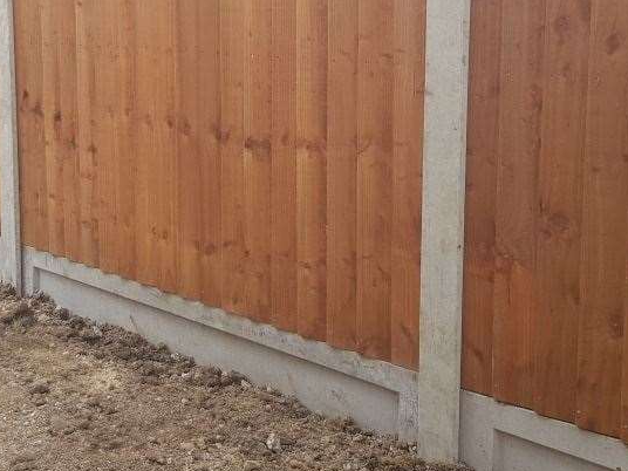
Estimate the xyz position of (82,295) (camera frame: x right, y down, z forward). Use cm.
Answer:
(-109, 29, 523)

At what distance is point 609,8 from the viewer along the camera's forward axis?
301 centimetres

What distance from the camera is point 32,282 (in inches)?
217

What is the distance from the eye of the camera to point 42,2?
5.07 meters

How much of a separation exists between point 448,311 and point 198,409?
117 cm

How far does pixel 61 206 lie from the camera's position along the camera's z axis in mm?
5215

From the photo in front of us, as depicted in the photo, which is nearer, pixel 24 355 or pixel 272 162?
pixel 272 162

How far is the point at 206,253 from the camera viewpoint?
176 inches

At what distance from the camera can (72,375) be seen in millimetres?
4639

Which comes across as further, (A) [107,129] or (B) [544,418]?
(A) [107,129]

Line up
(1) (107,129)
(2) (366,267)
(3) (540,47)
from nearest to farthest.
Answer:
(3) (540,47), (2) (366,267), (1) (107,129)

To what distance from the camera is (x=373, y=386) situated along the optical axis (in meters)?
3.90

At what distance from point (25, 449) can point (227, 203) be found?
118 cm

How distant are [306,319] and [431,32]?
121 cm

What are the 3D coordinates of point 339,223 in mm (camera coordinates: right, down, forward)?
(84, -45, 3884)

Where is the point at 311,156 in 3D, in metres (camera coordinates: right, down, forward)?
(-0.01, -0.28, 3.95)

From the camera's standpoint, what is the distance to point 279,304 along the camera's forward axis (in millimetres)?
4182

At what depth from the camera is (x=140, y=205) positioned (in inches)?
186

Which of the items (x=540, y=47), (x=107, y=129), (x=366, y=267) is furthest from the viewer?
(x=107, y=129)

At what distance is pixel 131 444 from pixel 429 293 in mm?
1216

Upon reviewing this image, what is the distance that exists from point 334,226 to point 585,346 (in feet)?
3.30

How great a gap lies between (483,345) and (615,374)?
0.44m

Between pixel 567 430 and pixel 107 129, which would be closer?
pixel 567 430
